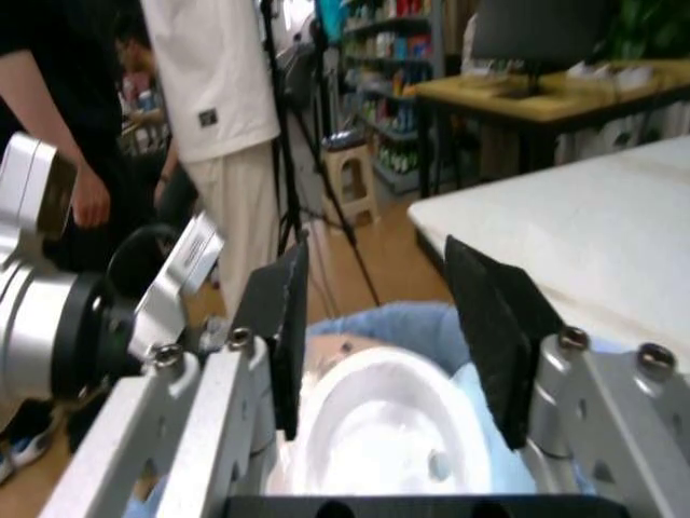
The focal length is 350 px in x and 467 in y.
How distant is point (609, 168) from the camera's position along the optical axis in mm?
598

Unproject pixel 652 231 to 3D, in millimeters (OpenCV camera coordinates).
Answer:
(388, -29, 431)

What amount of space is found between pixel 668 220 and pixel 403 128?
246.4 centimetres

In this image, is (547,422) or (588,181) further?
(588,181)

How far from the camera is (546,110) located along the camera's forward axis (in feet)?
3.60

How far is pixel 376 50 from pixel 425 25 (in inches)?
23.09

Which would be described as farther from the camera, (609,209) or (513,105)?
(513,105)

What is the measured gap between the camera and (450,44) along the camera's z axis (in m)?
2.53

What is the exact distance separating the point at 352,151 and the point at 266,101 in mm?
1540

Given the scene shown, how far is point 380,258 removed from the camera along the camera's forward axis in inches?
86.82

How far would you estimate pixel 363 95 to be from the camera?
367.0cm

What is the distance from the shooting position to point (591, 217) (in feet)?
1.58

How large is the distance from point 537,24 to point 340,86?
11.293ft

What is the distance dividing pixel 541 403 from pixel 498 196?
0.55 m

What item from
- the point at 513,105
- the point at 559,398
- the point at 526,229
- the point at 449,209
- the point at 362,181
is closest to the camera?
the point at 559,398

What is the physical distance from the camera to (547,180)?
1.979 ft

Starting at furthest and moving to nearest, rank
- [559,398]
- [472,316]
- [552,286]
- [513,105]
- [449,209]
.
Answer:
[513,105]
[449,209]
[552,286]
[472,316]
[559,398]

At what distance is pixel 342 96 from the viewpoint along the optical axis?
4.31 metres

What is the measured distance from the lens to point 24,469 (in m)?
1.35

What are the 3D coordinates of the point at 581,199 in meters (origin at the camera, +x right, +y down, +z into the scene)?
(0.367, -0.072, 0.530)

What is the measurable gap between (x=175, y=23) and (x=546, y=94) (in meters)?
1.22

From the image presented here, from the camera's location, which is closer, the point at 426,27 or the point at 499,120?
the point at 499,120

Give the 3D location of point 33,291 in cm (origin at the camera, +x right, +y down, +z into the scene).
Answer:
(-25.7, 1.9, 28.5)
